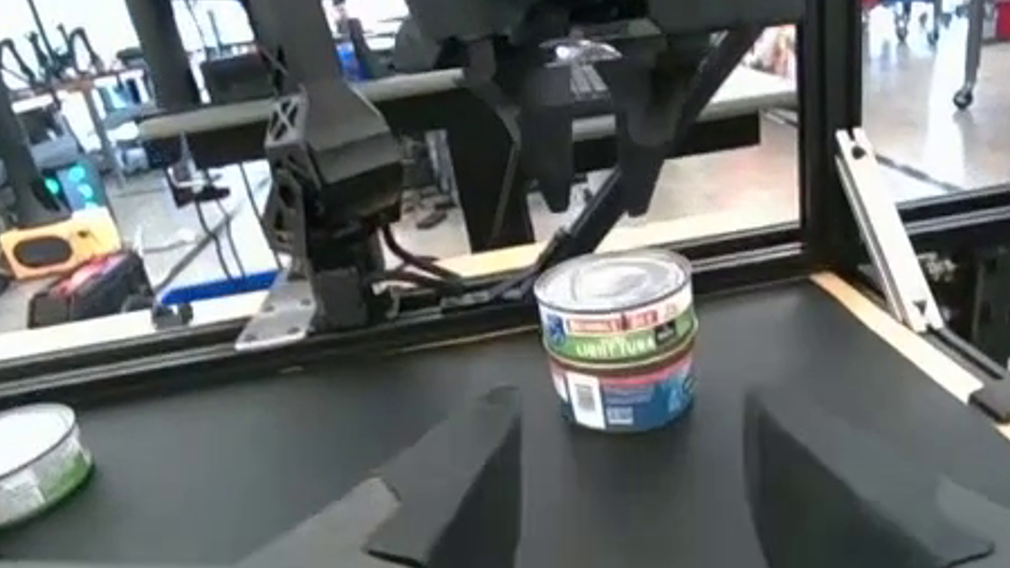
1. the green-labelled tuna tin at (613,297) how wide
roughly 7.8 centimeters
